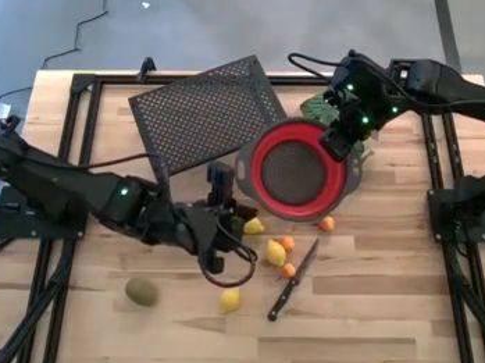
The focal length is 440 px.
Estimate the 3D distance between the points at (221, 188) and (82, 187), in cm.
20.2
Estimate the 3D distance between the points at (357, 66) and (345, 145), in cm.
14.7
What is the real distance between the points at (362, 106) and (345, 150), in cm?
8.1
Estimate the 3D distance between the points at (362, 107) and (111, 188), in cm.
42.7
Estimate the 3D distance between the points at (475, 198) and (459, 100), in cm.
32.3
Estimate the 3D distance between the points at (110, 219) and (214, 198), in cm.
17.2
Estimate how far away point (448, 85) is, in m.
0.651
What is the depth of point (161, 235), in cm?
59.6
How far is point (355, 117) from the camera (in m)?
0.775
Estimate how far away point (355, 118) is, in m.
0.775
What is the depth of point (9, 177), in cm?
74.7
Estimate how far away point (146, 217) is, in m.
0.611
